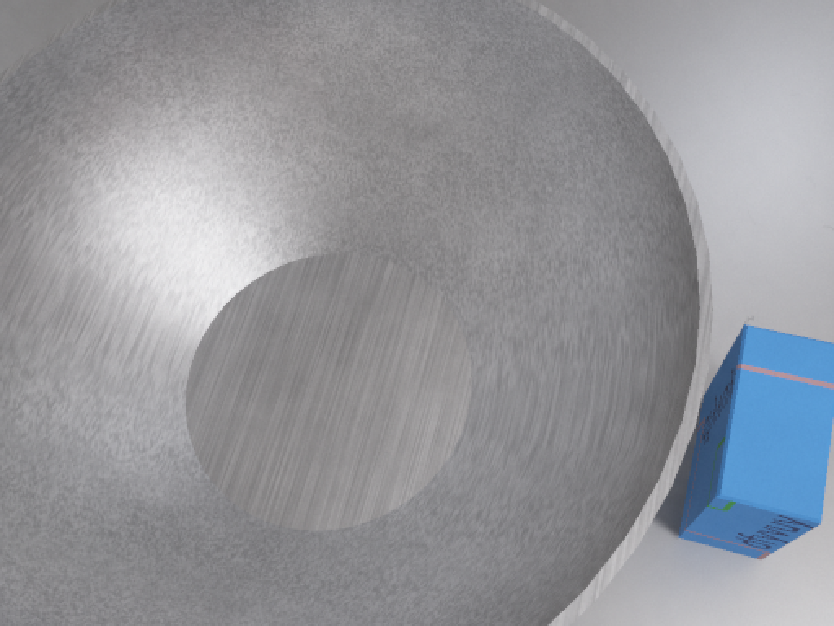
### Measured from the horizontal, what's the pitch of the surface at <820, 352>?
Approx. 0 degrees

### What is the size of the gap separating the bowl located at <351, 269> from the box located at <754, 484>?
Approx. 0.014 metres

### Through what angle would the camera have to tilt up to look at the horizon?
Approx. 65 degrees

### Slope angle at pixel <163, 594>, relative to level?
Approx. 47 degrees

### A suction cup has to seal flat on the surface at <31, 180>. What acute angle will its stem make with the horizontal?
Approx. 27 degrees

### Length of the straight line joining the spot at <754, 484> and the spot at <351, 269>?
Approx. 0.154 metres

